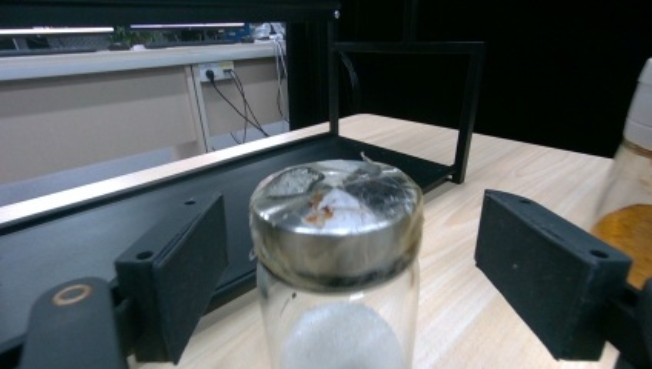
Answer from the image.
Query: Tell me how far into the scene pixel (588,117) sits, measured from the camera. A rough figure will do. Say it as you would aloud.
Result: seventy-eight centimetres
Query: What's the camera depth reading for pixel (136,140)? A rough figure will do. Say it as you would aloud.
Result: one hundred thirty-seven centimetres
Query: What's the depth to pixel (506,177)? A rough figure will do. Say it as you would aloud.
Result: forty centimetres
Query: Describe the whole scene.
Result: A black two-fingered gripper is positioned around a clear glass jar with a shiny, marked metal lid and something white inside. Behind it are a black rack or tray on a light wooden surface and, at the right edge, part of another container with orange-brown contents. In the background there is a pale desk with cables plugged into a socket, next to a dark backdrop.
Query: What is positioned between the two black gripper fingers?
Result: A glass jar with a metallic lid.
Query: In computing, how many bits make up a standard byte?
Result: Eight bits.
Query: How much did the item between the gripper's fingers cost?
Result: Can't tell from the photo.
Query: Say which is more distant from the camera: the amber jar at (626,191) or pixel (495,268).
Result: the amber jar at (626,191)
